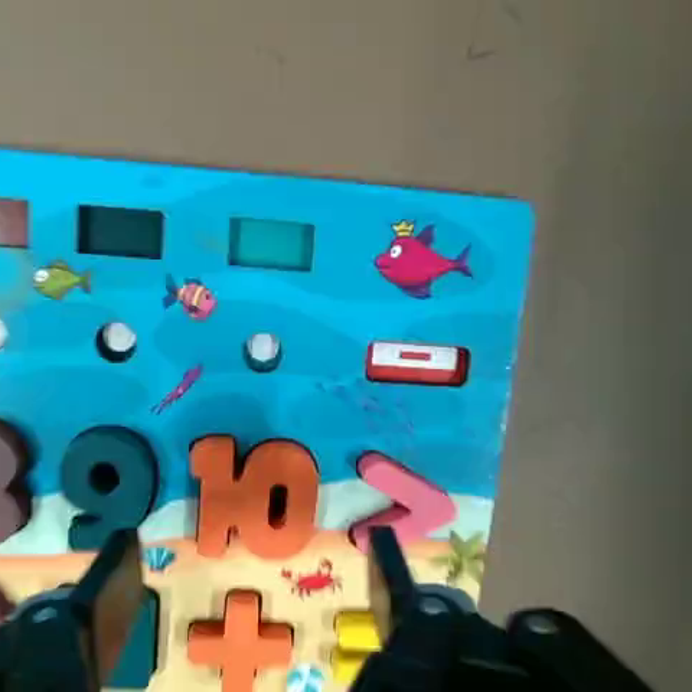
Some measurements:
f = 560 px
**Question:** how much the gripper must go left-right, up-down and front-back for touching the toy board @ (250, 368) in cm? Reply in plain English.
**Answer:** Approximately 0 centimetres to the left, 5 centimetres up and 3 centimetres forward.

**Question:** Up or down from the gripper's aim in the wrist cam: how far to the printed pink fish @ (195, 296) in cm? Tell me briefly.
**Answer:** 7 centimetres up relative to the gripper axis.

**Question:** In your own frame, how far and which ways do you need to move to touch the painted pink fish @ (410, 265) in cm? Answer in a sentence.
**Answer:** I'd say 5 centimetres to the right, 8 centimetres up and 3 centimetres forward.

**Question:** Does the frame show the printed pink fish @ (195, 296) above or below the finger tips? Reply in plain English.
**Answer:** The printed pink fish @ (195, 296) appears above the finger tips in the frame.

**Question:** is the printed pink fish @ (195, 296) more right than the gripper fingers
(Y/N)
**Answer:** N

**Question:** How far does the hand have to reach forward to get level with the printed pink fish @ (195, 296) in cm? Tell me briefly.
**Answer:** The printed pink fish @ (195, 296): 2 centimetres.

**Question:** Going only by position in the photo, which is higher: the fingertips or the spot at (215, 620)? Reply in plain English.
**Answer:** In the photo, the fingertips appear higher than the spot at (215, 620).

